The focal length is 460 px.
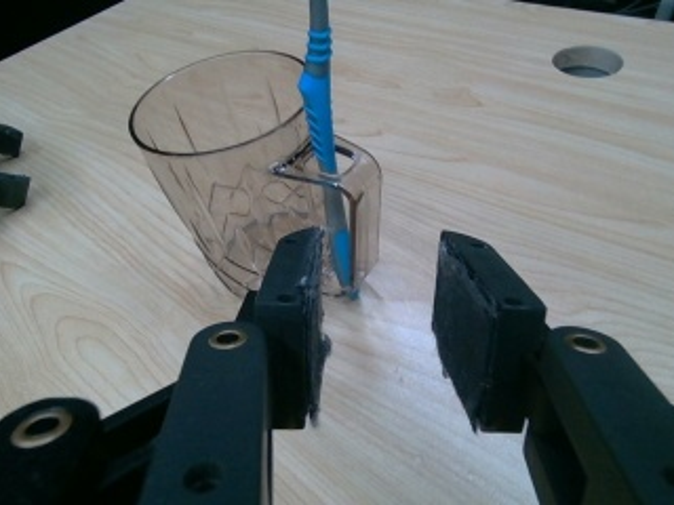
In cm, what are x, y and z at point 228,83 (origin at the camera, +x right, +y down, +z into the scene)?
(-5.2, -8.2, 22.0)

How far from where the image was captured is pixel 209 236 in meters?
0.201

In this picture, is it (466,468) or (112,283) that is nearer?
(466,468)

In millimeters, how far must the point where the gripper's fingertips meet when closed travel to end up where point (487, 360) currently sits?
41

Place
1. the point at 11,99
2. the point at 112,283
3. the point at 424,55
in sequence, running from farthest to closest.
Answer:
the point at 11,99
the point at 424,55
the point at 112,283

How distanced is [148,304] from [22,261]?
103mm

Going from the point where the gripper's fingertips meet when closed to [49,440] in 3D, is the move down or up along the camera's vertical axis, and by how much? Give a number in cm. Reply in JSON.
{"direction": "down", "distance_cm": 1.6}

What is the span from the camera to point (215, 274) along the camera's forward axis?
0.778 ft

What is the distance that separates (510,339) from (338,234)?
0.391ft

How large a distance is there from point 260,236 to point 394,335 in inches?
3.09

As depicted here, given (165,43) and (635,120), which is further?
(165,43)

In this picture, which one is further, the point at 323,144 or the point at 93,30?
the point at 93,30

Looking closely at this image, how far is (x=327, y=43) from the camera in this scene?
147mm

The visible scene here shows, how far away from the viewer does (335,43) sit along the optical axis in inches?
16.64

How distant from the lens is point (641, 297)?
8.35 inches

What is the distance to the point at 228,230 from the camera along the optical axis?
0.634 ft

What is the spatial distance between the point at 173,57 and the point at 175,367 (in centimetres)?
34.5

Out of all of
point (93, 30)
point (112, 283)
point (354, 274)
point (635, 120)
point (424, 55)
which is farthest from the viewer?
point (93, 30)

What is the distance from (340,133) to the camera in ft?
1.079

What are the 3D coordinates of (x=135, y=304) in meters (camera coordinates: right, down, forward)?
(-0.110, 0.028, 0.252)

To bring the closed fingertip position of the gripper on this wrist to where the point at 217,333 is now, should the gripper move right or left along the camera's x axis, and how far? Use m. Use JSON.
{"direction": "left", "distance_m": 0.029}

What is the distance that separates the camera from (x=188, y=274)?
26.0 cm

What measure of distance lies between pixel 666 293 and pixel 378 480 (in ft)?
0.522

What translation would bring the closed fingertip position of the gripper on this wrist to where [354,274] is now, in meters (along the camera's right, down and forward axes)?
(-0.002, 0.003, 0.093)

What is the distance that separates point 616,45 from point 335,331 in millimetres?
330

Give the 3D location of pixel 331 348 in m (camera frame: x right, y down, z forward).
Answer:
(-0.002, 0.045, 0.217)

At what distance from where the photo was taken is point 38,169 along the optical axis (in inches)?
13.97
